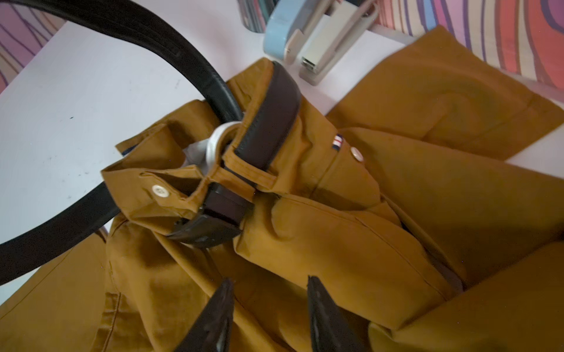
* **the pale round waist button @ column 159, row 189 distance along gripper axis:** 0.078 meters
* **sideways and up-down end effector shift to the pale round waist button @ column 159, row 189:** left: 0.094 meters and up: 0.005 meters
